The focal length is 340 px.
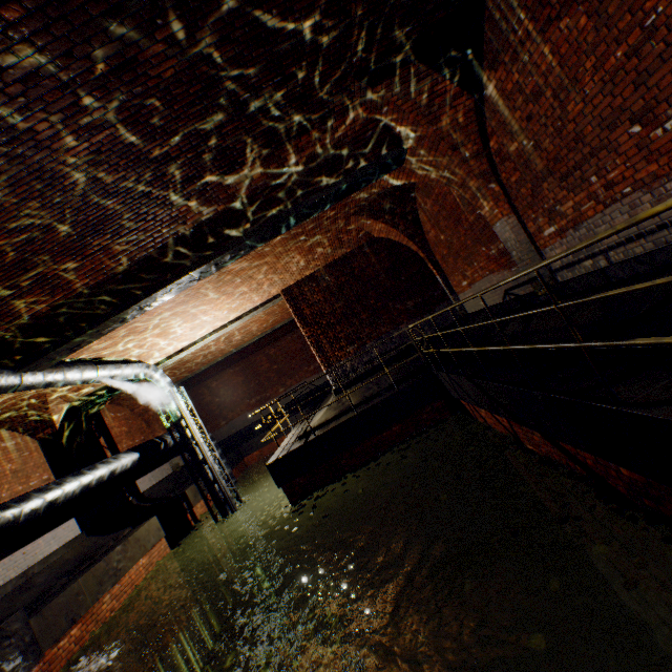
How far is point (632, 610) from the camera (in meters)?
4.84

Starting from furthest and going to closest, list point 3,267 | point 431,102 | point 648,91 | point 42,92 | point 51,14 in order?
point 431,102, point 3,267, point 648,91, point 42,92, point 51,14

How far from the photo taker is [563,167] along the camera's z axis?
4.81m

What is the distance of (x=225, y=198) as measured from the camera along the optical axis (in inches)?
217

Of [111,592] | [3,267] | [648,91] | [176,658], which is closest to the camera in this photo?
[648,91]

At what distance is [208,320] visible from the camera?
10.8m

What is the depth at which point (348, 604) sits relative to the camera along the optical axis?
858cm

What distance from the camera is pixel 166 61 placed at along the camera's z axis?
3.17 metres

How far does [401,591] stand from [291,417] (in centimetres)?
1134

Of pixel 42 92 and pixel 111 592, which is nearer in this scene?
pixel 42 92

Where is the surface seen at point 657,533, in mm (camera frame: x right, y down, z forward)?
(3094, 1903, 3230)

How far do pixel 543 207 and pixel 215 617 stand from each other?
14.5m

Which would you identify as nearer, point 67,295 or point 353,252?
point 67,295

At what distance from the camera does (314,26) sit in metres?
3.70

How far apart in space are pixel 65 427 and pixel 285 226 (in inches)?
420

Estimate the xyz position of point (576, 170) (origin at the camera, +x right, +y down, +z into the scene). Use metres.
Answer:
(3.33, -2.28, 4.64)

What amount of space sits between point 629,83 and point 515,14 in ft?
5.96

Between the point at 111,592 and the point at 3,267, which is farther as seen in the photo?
the point at 111,592

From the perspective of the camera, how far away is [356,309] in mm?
11227

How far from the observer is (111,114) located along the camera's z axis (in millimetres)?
3395

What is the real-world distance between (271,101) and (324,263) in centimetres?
692

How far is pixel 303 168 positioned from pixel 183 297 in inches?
183

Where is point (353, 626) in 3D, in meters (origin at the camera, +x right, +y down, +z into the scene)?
(0.43, 7.21, 8.34)
